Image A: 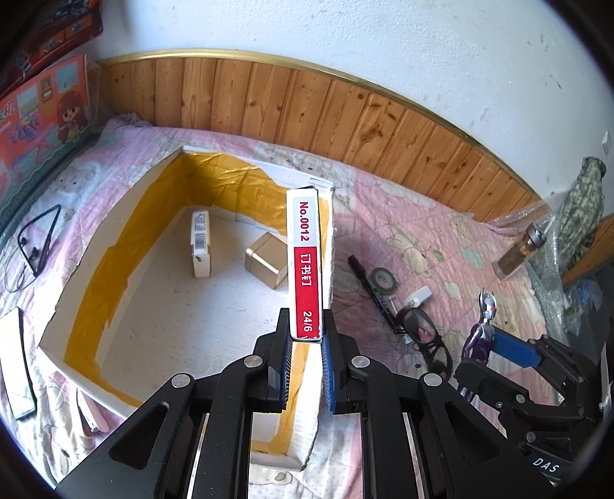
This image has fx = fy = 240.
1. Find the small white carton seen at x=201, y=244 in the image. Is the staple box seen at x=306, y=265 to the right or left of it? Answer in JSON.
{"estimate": "right"}
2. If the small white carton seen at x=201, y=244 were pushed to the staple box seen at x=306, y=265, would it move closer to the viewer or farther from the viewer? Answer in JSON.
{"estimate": "closer"}
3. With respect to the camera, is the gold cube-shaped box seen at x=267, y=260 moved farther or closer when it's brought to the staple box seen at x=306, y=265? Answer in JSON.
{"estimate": "closer"}
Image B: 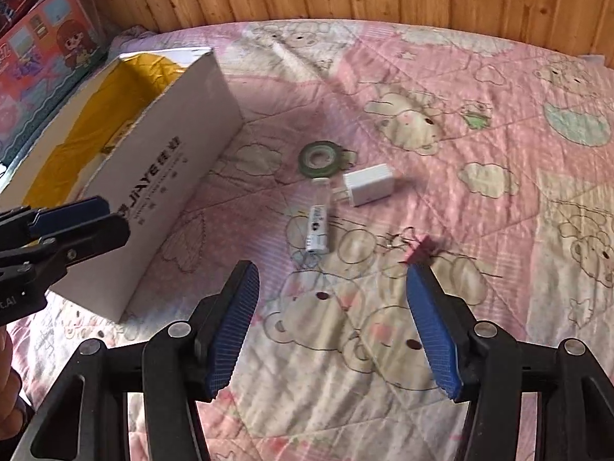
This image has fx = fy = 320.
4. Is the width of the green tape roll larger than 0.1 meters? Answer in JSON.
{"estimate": false}
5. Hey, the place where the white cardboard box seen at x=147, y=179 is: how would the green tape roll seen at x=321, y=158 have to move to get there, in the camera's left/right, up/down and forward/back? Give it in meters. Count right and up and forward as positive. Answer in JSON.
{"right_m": -0.170, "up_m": -0.024, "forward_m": -0.071}
